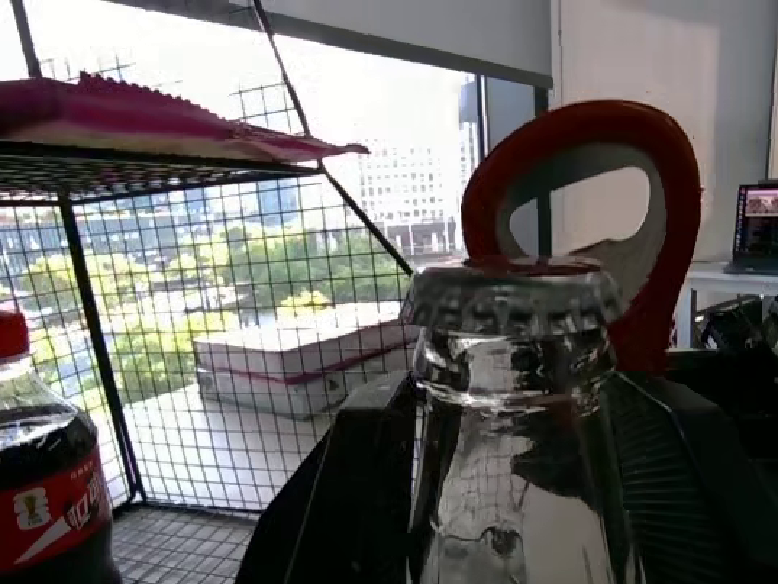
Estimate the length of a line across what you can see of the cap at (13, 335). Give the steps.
Actual span: about 1.7 cm
Edge pixels: (13, 309), (13, 357)
Apparent span = 357 - 309 = 48 px
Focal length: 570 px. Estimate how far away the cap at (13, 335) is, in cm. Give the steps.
Distance from the camera = focal length * actual span / apparent span = 570 * 1.7 / 48 = 20.2 cm
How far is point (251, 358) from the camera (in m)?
0.519
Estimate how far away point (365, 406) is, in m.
0.082
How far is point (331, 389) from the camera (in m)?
0.528
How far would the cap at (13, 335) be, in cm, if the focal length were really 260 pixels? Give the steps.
Distance from the camera = focal length * actual span / apparent span = 260 * 1.7 / 48 = 9.2 cm
